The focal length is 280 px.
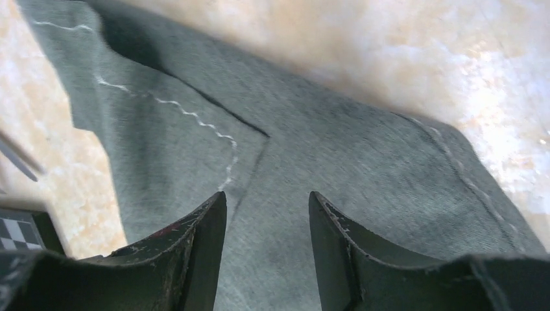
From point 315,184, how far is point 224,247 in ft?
0.40

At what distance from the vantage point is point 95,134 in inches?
11.75

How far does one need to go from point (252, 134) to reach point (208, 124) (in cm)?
4.2

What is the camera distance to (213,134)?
0.777 ft

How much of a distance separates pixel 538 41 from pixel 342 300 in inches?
6.46

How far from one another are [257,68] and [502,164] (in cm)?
16.8

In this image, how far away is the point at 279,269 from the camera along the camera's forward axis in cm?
25.8

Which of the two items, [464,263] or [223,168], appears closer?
[464,263]

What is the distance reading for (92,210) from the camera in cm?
34.7

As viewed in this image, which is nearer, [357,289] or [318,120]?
[357,289]

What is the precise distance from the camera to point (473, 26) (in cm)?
14.9

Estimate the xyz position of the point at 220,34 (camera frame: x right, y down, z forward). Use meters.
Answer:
(-0.040, -0.091, 0.207)

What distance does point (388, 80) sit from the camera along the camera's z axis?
6.81 inches

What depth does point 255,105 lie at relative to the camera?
0.702 ft

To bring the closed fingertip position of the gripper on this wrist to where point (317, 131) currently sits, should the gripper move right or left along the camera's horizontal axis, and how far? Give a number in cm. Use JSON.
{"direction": "right", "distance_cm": 3.4}

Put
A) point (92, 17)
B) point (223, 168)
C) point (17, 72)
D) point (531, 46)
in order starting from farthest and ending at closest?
1. point (17, 72)
2. point (223, 168)
3. point (92, 17)
4. point (531, 46)

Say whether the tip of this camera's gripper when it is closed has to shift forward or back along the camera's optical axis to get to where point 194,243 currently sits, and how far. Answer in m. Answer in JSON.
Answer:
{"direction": "back", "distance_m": 0.066}

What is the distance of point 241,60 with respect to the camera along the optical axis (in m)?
0.21

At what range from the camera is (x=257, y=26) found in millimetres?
194

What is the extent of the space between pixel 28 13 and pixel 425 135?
273 mm

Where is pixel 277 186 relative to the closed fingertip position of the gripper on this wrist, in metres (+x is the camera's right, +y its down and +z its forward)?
(0.006, 0.003, 0.081)

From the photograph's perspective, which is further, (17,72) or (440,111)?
(17,72)

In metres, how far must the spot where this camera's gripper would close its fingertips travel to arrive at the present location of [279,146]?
0.07

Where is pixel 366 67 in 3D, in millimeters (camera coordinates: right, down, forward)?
(57, -57, 175)

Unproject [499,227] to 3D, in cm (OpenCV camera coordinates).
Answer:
(13.5, 4.2, 16.7)

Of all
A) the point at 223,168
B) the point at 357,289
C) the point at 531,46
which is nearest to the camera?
the point at 357,289
